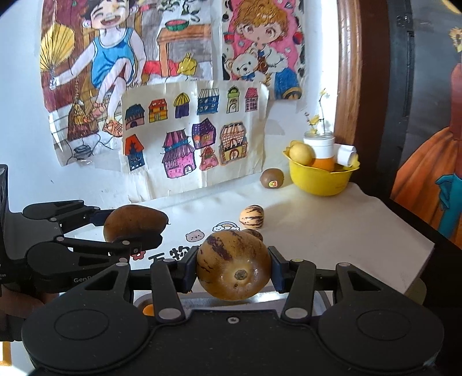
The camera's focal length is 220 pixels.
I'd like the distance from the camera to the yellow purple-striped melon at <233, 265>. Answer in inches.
approx. 4.3 inches
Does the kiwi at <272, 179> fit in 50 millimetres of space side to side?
no
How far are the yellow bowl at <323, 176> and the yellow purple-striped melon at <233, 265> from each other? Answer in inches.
approx. 17.4 inches
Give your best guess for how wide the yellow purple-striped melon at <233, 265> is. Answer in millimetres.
approx. 41 millimetres
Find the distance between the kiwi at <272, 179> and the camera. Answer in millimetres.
approx. 570 millimetres
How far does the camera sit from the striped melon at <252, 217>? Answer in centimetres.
approx. 43.1 centimetres
